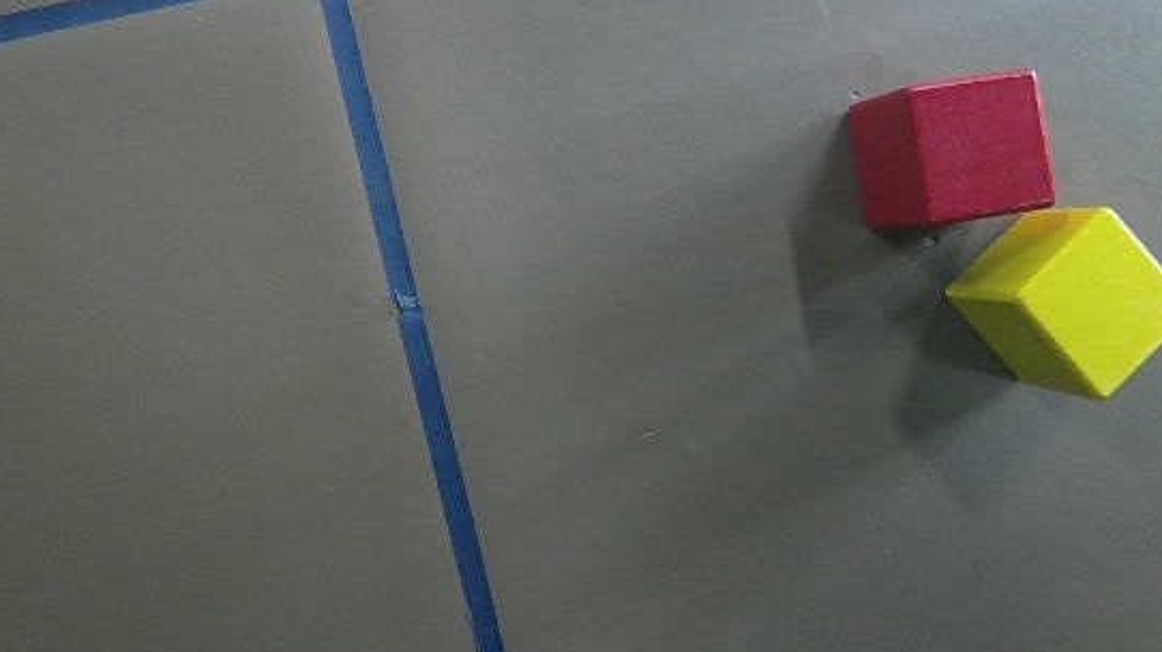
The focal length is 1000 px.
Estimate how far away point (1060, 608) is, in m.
0.390
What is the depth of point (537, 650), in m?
0.371
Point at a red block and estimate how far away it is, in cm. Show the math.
Pixel: (946, 151)
Edge pixels: (941, 83), (961, 219)
Apparent size = sqrt((961 - 941)^2 + (219 - 83)^2) = 137 px
Real size ≈ 4.7 cm
Depth = focal length * real size / apparent size = 1000 * 4.7 / 137 = 34.3 cm
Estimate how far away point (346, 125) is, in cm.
37.3
